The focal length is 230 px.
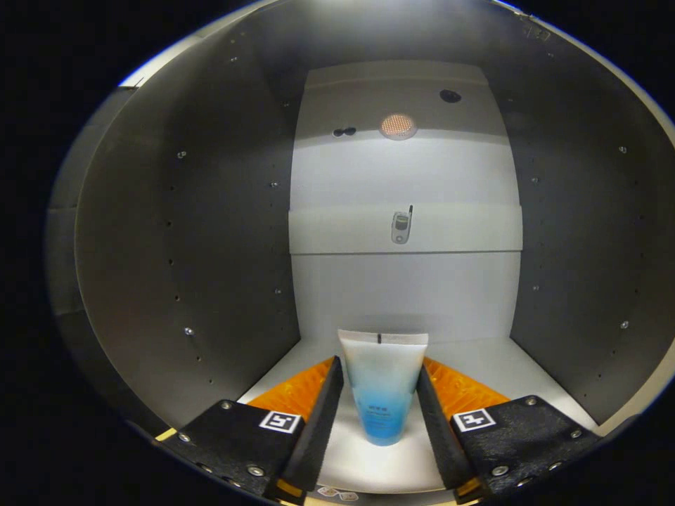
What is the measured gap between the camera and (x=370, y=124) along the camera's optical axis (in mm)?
305

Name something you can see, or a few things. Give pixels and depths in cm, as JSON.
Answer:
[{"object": "round lamp", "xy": [398, 126], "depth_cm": 29.3}, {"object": "soft tube", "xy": [383, 400], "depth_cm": 11.3}, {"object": "grey side walls", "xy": [207, 246], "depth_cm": 19.3}, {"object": "open cabinet", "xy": [404, 295], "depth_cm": 29.6}, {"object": "white cabinet floor", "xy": [489, 365], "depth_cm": 20.9}]

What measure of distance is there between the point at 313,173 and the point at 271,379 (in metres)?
0.328

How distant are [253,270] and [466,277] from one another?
272 mm

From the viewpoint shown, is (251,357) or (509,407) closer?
(509,407)

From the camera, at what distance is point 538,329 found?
0.184 m

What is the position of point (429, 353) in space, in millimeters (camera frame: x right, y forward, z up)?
(122, 271, -159)

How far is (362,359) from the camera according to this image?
0.113 metres

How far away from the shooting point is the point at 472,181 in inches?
10.43

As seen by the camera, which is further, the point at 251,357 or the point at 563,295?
the point at 251,357

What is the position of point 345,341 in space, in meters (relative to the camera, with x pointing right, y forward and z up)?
(0.003, 0.117, -0.055)

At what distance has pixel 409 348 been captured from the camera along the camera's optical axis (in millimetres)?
105

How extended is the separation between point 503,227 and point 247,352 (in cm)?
37.3

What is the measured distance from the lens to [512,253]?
0.251 meters

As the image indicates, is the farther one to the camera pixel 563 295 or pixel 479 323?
pixel 479 323

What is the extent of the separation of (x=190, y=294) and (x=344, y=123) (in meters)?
0.338

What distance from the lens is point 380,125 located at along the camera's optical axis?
0.986 ft

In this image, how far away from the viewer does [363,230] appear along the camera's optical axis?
308mm
